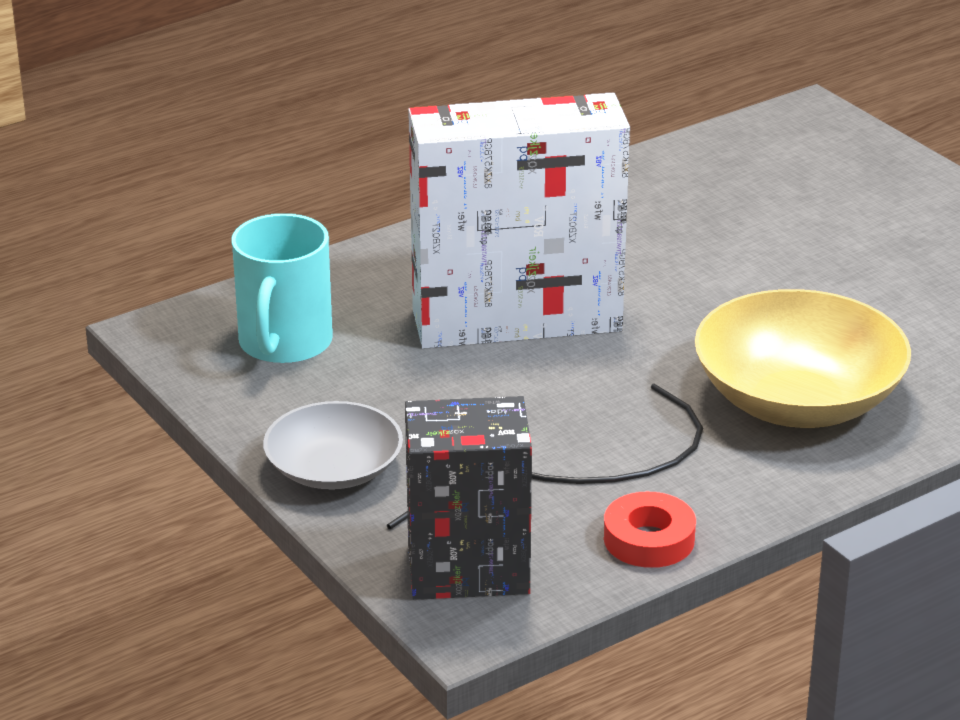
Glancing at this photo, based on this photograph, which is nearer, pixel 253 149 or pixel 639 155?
pixel 639 155

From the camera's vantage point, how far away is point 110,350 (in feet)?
6.512

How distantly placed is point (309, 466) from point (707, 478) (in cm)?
30.5

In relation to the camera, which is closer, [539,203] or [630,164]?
[539,203]

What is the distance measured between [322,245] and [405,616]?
0.373 m

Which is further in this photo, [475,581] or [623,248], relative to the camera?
[623,248]

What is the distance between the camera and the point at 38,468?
3446mm

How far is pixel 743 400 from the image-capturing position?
184.7cm

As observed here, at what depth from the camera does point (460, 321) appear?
6.476ft

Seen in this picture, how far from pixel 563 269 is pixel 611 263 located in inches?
1.58

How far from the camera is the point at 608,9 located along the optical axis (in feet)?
15.535

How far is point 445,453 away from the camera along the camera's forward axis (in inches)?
64.56

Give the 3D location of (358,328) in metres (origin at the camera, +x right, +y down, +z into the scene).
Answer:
(-0.102, -0.026, 2.010)

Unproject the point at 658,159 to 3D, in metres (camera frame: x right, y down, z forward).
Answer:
(0.168, -0.189, 2.256)

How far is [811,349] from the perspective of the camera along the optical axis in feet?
6.427

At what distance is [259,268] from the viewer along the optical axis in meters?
1.920

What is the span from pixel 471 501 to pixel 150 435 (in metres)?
1.911

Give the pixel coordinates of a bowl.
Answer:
[333, 444]
